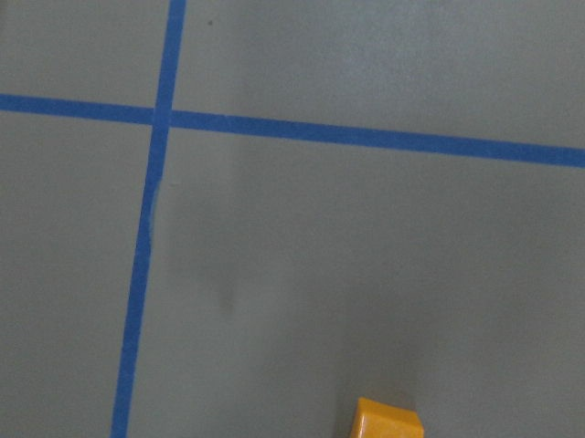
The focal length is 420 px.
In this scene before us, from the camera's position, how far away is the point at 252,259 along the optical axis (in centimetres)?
23.5

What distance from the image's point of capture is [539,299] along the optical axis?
22.2cm

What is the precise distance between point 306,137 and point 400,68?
0.207 feet

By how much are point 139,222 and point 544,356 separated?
231mm

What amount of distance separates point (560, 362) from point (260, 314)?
16.1 cm

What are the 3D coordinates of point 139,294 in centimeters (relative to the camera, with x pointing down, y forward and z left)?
(4.4, 24.0, 8.8)

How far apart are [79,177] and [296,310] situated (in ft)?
0.481

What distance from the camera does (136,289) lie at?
0.789 feet

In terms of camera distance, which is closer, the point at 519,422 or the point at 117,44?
the point at 519,422

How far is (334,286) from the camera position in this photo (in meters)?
0.231

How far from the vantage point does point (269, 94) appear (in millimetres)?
236

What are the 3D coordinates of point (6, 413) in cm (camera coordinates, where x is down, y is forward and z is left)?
(11.5, 24.6, 16.8)

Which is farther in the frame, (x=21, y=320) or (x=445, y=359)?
(x=21, y=320)

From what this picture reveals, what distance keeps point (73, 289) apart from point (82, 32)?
0.151 metres

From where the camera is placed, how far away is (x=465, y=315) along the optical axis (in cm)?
22.5

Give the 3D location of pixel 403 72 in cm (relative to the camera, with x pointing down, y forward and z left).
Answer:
(-7.9, 23.0, -6.0)

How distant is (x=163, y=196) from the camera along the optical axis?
0.789 feet

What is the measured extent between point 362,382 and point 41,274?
193mm

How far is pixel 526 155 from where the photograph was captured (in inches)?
8.81

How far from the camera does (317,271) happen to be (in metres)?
0.232

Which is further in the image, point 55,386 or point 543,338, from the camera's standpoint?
point 55,386
